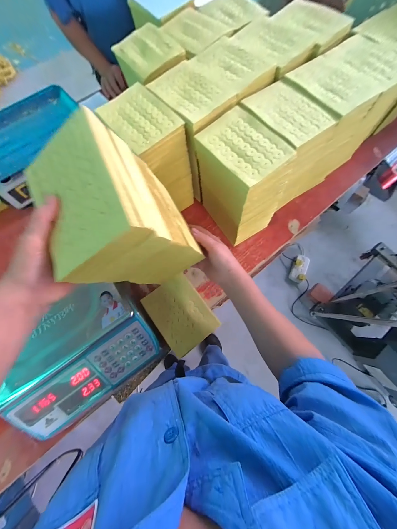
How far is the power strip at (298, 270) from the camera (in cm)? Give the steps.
Edge pixels: (304, 255), (294, 283)
Physical size ≈ 21.1 cm
Size in the image = sqrt((304 - 294)^2 + (283 - 255)^2) = 30 px
Focal length ≈ 190 px
Distance from the camera = focal length * physical size / size in the image = 190 * 21.1 / 30 = 133.6 cm
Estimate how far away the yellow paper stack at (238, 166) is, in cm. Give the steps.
Edge pixels: (197, 133), (266, 227)
Physical size ≈ 27.6 cm
Size in the image = sqrt((266 - 197)^2 + (227 - 133)^2) = 117 px
Distance from the camera = focal length * physical size / size in the image = 190 * 27.6 / 117 = 44.8 cm
